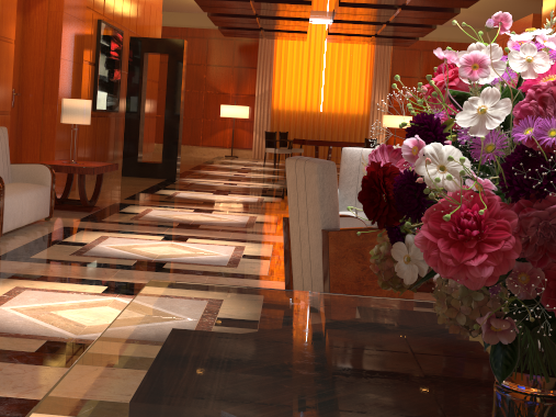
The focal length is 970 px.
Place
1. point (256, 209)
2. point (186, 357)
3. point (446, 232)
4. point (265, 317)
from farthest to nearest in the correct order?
1. point (256, 209)
2. point (265, 317)
3. point (186, 357)
4. point (446, 232)

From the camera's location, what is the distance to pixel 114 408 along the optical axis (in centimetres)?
143

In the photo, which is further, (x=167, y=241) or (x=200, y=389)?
(x=167, y=241)

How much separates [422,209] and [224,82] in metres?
27.3

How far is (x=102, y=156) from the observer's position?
16209 millimetres

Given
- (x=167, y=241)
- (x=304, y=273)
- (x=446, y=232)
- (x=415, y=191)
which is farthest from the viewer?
(x=167, y=241)

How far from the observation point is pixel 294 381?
5.43ft

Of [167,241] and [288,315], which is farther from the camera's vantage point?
[167,241]

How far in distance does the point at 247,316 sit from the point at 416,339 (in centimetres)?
37

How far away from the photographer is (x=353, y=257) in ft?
18.4

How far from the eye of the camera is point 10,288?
243 inches

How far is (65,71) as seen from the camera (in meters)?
12.5

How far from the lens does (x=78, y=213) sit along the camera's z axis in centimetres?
1074

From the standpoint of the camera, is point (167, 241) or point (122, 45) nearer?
point (167, 241)

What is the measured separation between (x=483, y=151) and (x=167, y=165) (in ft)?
52.2

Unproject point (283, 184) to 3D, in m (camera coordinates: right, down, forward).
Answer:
(0.10, -0.44, 17.84)

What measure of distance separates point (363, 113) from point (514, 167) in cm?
2715

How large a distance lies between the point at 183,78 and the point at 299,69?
11.6 m

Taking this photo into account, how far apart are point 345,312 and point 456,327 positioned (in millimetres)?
715

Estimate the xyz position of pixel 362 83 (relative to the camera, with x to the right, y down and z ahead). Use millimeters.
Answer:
(2455, -3633, 28351)

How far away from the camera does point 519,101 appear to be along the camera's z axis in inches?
63.9

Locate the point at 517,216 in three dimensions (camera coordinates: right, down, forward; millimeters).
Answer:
(352, 11, 1465)

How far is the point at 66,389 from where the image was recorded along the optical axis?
1.50 metres
